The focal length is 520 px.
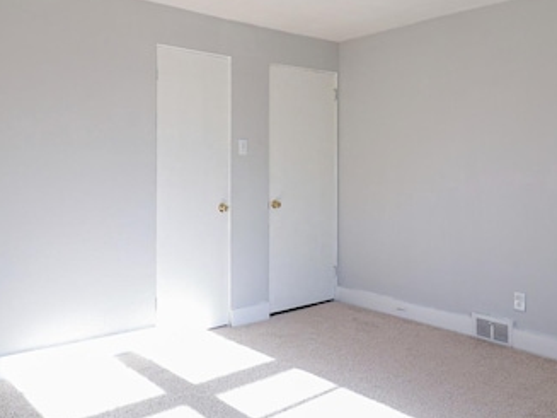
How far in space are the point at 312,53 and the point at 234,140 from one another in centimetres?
121

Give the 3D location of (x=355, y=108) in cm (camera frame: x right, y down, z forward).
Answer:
(72, -95, 485)

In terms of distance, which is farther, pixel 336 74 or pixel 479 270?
pixel 336 74

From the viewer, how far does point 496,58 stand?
12.3 feet

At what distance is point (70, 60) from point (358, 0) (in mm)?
2037

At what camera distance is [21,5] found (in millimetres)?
3157

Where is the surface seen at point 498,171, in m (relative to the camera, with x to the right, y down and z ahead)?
(1.62, -0.28, 3.83)

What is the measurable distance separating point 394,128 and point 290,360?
2173 millimetres

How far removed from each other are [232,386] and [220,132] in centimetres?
199

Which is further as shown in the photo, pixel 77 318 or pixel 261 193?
pixel 261 193

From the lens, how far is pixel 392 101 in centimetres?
451

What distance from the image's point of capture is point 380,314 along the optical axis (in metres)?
4.64

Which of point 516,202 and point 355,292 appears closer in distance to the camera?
point 516,202

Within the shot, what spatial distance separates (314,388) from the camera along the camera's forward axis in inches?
123

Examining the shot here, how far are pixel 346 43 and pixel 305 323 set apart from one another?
2.60 metres

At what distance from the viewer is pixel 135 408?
2.86 m

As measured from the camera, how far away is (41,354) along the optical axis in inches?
133

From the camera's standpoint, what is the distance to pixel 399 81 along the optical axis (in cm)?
444

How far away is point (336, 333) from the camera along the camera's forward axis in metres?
4.13

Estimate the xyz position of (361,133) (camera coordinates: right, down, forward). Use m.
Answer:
(0.78, -0.70, 4.81)

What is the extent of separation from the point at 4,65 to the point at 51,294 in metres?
1.46
